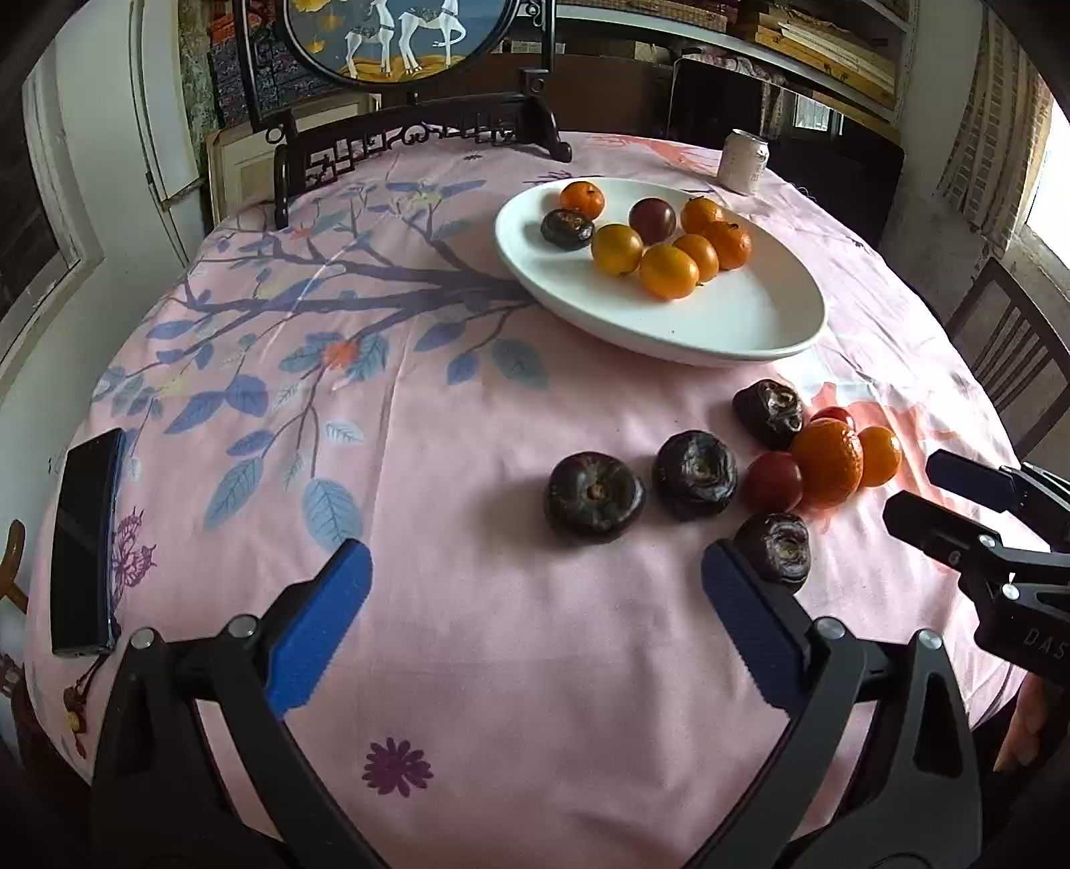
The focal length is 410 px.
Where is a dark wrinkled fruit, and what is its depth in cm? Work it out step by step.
Position in the image: (596, 496)
Edge pixels: (548, 481), (641, 512)
Span in pixels = √((641 - 548)² + (512 - 481)²) = 98 px
Physical span ≈ 4.0 cm
Depth = focal length × physical span / span in pixels = 410 × 4.0 / 98 = 16.7 cm
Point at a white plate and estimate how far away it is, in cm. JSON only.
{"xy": [760, 312], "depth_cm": 27.0}
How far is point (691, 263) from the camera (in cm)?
24.8
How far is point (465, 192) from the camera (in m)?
0.37
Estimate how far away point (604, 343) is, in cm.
24.5
